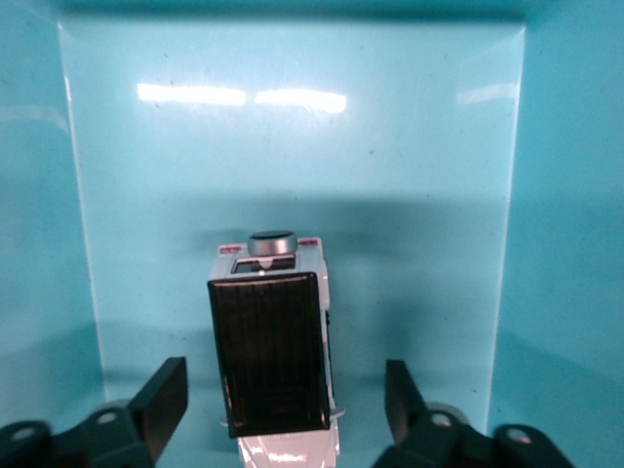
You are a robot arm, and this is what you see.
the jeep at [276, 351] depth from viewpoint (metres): 0.15
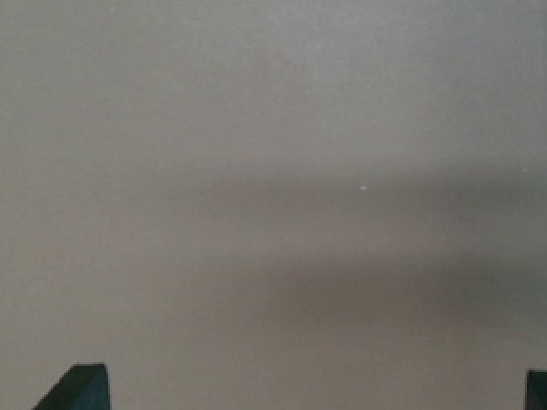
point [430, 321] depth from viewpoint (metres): 0.56
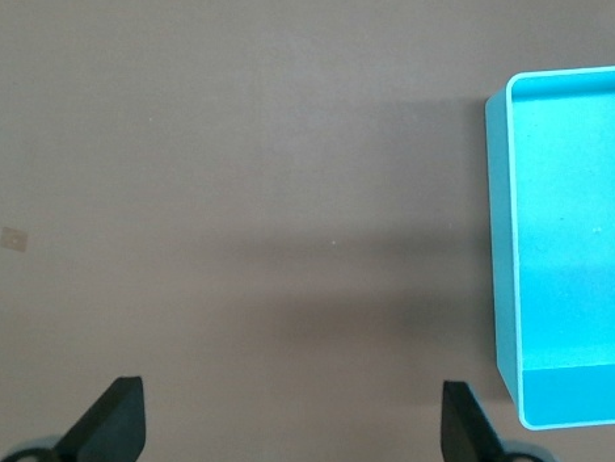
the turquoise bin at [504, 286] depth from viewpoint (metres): 0.49
